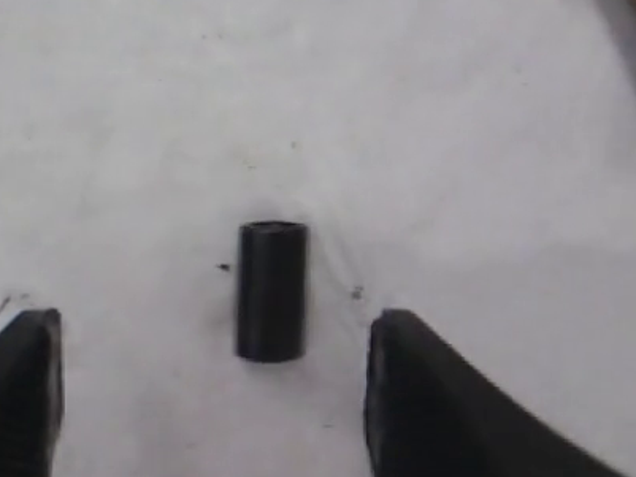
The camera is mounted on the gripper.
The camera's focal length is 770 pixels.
Grasp planning: width of the black sleeve? Use metres. 0.019
Length of the black sleeve? Use metres. 0.036
